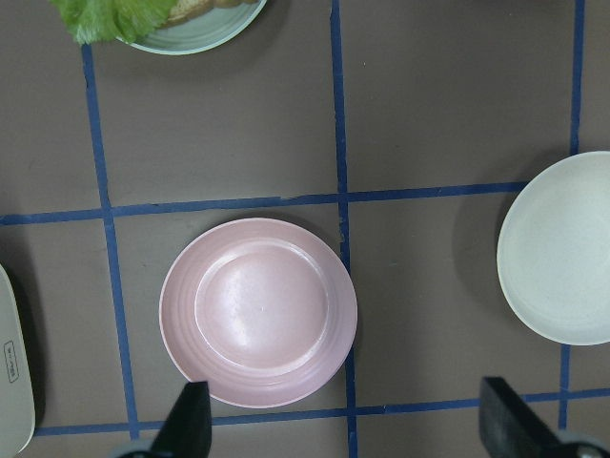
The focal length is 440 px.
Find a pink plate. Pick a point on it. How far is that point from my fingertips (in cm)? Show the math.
Where the fingertips would meet: at (341, 389), depth ≈ 16.0 cm
Pink plate: at (257, 311), depth ≈ 47.5 cm
Forward = object depth − fingertip depth = 47.5 − 16.0 = 31.5 cm
Right of the fingertips ≈ -6.6 cm
Down from the fingertips ≈ 2.9 cm
Straight-line distance = √(forward² + right² + down²) = √(31.5² + (-6.6)² + 2.9²) = 32.3 cm
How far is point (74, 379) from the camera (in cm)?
48.6
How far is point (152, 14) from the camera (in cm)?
39.9
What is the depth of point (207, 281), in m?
0.466
